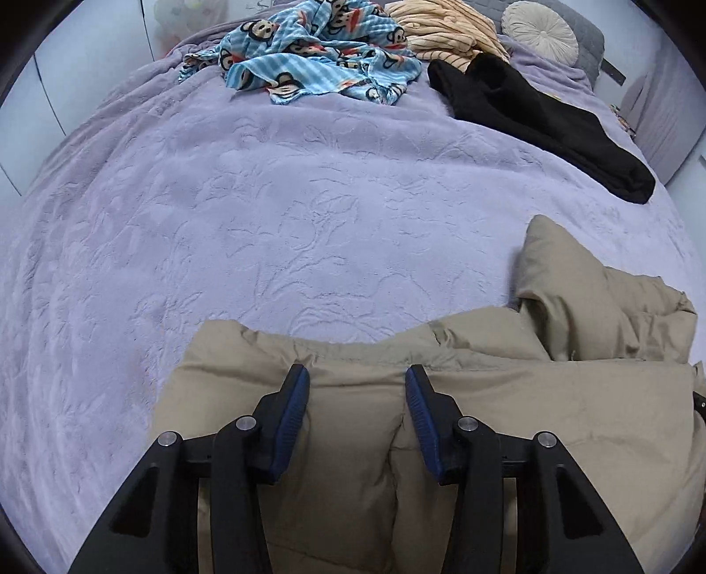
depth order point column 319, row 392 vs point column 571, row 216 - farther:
point column 571, row 216
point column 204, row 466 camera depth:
63 millimeters
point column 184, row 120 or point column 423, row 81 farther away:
point column 423, row 81
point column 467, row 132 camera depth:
237 millimeters
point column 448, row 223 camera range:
200 millimeters
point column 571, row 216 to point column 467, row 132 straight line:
147 millimeters
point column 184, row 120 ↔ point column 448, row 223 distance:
355 millimeters
